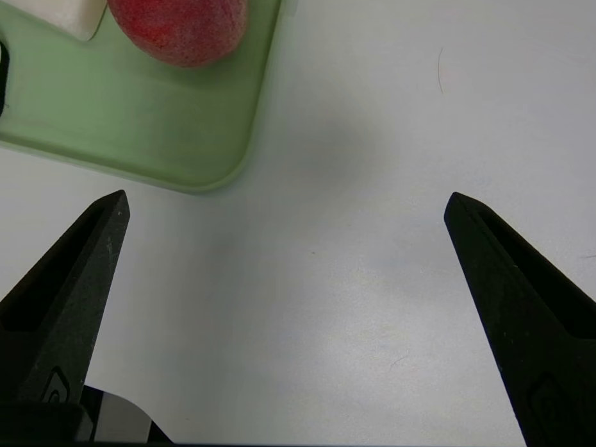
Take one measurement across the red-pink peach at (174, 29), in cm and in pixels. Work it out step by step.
Real span ≈ 6.0 cm
Edge pixels: (122, 29), (245, 29)
Span in the image = 245 - 122 = 123 px
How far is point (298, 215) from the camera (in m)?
0.24
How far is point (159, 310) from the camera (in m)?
0.26
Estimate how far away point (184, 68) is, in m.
0.24
